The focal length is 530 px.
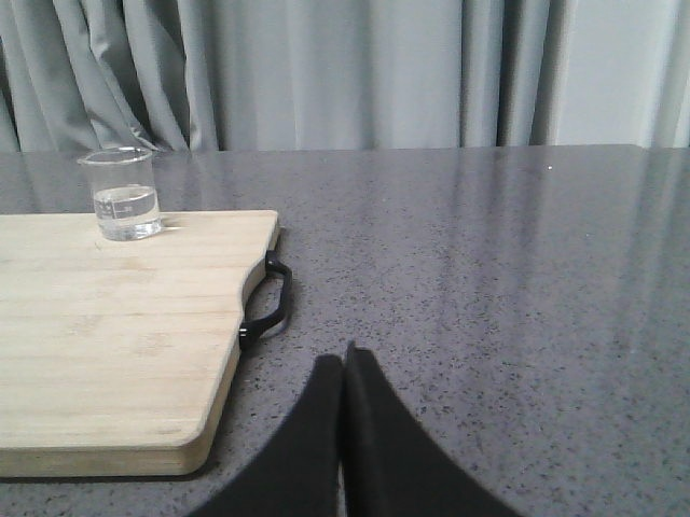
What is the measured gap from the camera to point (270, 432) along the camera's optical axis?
234 millimetres

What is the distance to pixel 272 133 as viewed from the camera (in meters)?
0.769

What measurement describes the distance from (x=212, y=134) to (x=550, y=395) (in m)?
0.622

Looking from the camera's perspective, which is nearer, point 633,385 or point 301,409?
point 301,409

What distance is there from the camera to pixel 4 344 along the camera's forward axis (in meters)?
0.270

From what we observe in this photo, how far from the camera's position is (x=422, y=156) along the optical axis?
707mm

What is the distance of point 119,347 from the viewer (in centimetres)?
26.5

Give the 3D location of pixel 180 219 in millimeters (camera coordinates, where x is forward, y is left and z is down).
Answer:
(441, 141, -23)

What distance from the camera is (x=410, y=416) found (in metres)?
0.087

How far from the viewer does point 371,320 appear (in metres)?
0.321

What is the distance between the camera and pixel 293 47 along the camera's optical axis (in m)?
0.706

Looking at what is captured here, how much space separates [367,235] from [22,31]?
0.564 meters

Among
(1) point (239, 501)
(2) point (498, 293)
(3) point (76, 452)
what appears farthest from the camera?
(2) point (498, 293)

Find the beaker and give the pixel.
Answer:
(122, 194)

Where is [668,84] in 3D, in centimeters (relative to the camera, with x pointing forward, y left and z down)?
(69.4, -41.7, -21.2)

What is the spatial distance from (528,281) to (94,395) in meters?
0.273

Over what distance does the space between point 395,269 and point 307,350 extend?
116 millimetres

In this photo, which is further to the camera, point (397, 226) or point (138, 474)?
point (397, 226)
